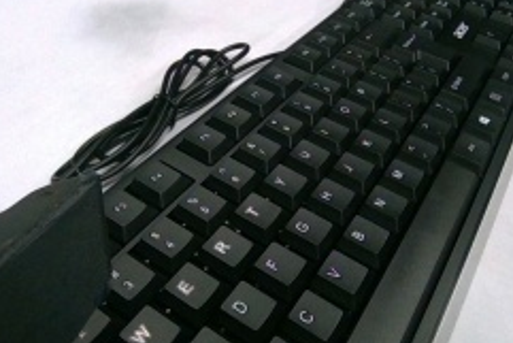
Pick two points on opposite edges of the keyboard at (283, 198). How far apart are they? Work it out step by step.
Actual span ≈ 13.0 cm
Endpoints: (157, 149), (460, 268)
Span in the image = √((460 - 157)² + (268 - 149)²) = 326 px
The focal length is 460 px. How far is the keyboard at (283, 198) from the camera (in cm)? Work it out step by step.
Distance = focal length × actual span / span in the image = 460 × 13.0 / 326 = 18.3 cm
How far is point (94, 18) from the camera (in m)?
0.313
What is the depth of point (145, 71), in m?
0.270
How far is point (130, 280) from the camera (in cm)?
14.9
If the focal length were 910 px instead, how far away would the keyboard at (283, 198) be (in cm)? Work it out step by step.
Distance = focal length × actual span / span in the image = 910 × 13.0 / 326 = 36.3 cm
